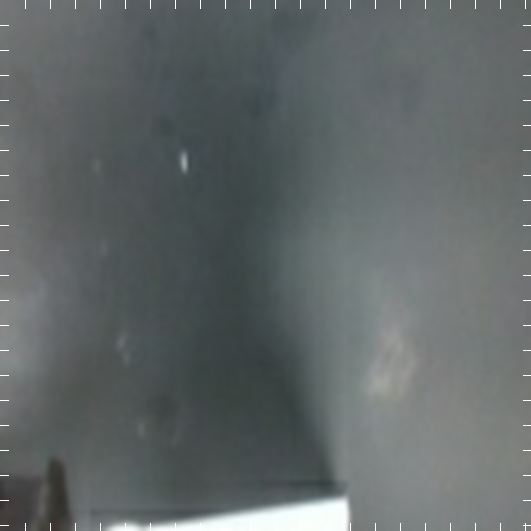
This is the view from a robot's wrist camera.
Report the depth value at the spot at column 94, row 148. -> approx. 13.2 cm
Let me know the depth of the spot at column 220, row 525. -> approx. 15.7 cm
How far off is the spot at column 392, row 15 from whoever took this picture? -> approx. 12.8 cm
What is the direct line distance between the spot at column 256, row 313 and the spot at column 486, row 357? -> approx. 6.1 cm
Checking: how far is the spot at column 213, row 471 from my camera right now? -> approx. 15.5 cm
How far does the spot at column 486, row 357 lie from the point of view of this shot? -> approx. 15.1 cm
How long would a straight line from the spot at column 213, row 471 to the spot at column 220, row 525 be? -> approx. 0.9 cm
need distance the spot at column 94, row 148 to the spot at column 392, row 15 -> approx. 7.1 cm
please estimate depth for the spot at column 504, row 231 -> approx. 14.3 cm
